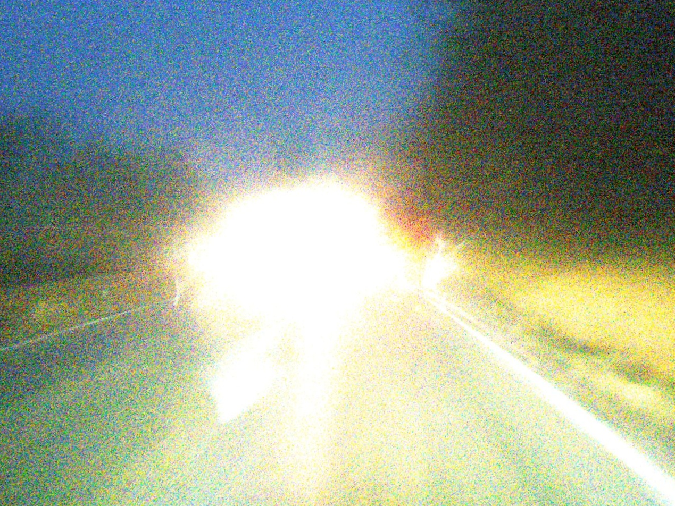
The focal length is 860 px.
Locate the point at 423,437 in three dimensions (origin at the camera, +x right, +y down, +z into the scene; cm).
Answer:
(71, 144, 701)

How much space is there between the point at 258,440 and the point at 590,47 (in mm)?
19516

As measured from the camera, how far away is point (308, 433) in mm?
7033

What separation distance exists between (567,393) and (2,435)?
545cm

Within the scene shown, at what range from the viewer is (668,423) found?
7.02 meters

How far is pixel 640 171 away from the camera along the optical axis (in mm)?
21476

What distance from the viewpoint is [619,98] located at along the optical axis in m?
23.6

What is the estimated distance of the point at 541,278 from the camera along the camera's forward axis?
70.3 ft

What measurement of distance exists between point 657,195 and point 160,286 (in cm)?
1396

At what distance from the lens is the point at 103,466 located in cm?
616

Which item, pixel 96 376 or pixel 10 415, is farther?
pixel 96 376

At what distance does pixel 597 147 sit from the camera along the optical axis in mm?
25635

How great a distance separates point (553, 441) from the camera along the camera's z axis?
674 centimetres

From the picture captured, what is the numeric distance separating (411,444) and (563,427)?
1.43 metres

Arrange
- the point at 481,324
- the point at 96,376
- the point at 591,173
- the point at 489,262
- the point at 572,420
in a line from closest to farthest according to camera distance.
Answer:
1. the point at 572,420
2. the point at 96,376
3. the point at 481,324
4. the point at 591,173
5. the point at 489,262

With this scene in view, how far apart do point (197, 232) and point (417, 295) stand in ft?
31.3

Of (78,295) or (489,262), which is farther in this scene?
(489,262)

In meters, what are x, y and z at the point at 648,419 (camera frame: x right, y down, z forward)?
(2.74, 1.39, 7.42)

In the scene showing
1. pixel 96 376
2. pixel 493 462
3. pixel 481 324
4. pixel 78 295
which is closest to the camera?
pixel 493 462

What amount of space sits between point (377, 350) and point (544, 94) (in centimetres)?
1559

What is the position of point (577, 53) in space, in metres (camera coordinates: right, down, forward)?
(6.84, -5.41, 24.07)

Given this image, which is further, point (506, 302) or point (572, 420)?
point (506, 302)

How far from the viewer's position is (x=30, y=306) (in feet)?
61.2
